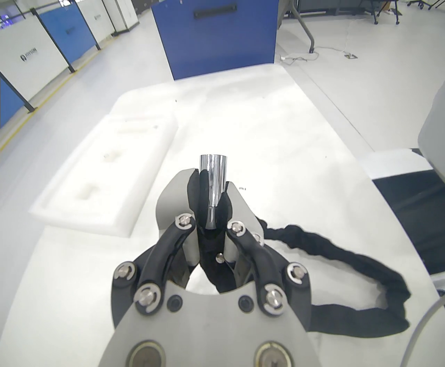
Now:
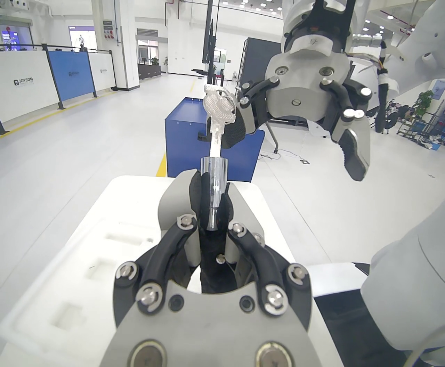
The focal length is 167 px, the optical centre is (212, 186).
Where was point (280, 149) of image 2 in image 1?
[317, 46]
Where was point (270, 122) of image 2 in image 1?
[304, 17]
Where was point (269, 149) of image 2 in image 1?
[302, 49]
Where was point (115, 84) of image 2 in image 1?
[114, 29]
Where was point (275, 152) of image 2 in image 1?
[311, 51]
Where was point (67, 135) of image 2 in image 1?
[86, 94]
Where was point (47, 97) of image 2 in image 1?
[56, 64]
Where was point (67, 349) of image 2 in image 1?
[88, 211]
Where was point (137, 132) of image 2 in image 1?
[148, 71]
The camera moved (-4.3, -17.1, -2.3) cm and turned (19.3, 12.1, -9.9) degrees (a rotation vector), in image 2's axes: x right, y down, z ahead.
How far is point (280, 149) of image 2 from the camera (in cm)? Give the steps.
Match in image 1: (317, 46)
Lens distortion: too large to triangulate
Depth ~ 282.4 cm
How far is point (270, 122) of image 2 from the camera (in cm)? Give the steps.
Match in image 1: (304, 17)
Lens distortion: too large to triangulate
Depth ~ 424.8 cm
